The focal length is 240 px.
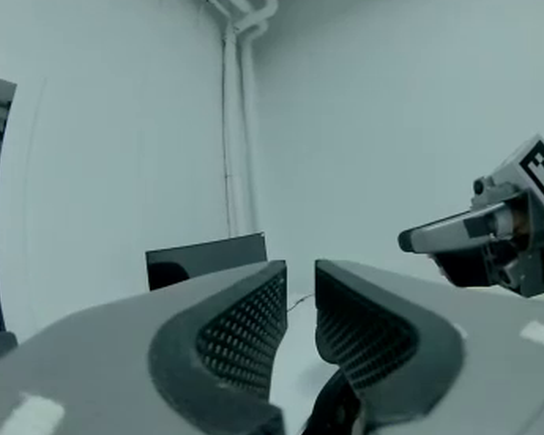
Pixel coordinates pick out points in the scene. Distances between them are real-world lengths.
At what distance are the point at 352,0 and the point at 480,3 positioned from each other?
943mm

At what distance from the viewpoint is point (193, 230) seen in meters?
1.237

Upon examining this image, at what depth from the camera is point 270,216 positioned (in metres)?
1.662

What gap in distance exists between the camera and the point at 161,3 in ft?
3.307

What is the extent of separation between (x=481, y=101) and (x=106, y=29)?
80.21 inches

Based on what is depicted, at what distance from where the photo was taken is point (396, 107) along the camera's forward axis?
3.887 ft

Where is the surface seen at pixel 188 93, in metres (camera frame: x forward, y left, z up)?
(1.226, 0.505, 0.684)

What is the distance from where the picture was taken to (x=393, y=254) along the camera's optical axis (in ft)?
4.241

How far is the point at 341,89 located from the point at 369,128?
341 millimetres

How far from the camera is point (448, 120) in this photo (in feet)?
3.423

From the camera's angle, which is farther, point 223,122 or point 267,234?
point 267,234

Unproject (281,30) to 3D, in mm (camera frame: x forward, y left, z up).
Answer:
(1539, -35, 1497)

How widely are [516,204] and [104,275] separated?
1137 mm

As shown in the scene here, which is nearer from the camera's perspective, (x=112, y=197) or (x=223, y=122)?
(x=112, y=197)

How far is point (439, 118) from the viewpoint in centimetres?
107.0

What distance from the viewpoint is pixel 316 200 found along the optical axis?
4.920 feet

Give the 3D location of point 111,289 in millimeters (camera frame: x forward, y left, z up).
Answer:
(874, 615, -301)

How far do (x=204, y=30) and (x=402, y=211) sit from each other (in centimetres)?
176.5

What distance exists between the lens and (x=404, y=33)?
3.532 ft

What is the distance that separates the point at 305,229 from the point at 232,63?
1254mm

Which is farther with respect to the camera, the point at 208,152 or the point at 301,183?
the point at 301,183
